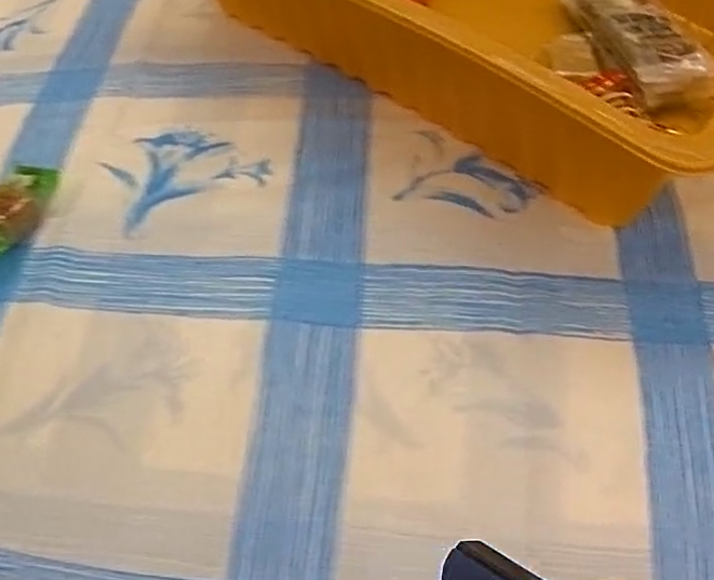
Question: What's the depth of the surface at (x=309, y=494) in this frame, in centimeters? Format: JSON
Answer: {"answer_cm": 21.8}

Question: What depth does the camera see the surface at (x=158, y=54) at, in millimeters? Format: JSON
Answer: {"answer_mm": 349}

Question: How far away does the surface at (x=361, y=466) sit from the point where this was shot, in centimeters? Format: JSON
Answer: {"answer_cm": 22.3}

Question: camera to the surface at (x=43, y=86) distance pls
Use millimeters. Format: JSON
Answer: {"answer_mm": 339}

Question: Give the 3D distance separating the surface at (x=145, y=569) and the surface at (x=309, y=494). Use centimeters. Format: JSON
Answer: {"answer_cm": 4.9}

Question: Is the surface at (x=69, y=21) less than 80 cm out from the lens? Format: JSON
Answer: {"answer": true}

